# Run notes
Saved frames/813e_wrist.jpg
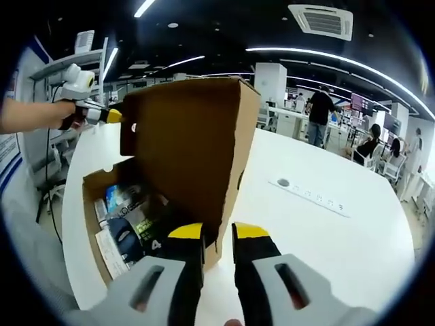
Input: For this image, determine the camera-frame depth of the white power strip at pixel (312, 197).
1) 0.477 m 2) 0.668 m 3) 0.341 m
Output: 3) 0.341 m
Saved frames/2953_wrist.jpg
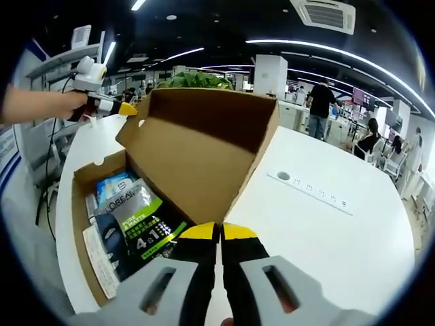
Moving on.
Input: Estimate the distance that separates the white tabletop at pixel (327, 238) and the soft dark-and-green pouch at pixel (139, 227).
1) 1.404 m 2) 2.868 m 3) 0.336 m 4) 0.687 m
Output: 3) 0.336 m
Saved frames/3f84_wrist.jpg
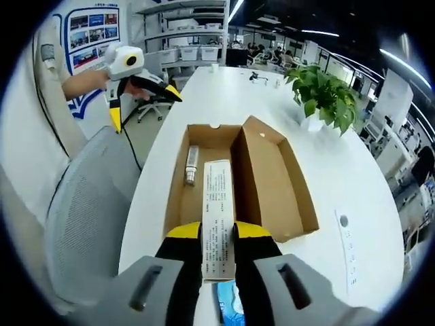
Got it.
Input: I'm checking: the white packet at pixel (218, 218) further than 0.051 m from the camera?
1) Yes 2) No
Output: 1) Yes
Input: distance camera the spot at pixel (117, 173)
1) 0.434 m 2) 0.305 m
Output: 2) 0.305 m
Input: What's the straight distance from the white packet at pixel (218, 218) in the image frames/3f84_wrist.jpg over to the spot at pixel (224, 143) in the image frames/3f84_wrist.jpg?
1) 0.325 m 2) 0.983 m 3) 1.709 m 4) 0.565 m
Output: 1) 0.325 m
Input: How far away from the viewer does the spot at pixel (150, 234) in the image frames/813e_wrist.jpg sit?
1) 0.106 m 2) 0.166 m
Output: 2) 0.166 m
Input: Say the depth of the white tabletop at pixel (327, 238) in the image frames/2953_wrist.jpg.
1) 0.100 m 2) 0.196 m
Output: 2) 0.196 m
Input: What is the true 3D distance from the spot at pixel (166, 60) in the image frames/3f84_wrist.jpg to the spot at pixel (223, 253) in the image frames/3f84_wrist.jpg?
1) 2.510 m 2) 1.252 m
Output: 1) 2.510 m
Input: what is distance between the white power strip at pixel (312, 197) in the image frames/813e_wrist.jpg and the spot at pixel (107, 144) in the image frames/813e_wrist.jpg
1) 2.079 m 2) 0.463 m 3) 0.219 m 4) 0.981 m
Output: 4) 0.981 m
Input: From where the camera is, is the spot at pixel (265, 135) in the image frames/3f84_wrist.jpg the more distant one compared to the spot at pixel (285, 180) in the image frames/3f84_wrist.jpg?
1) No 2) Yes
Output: 2) Yes
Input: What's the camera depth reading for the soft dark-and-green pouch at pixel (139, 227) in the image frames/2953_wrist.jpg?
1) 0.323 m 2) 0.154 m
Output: 2) 0.154 m
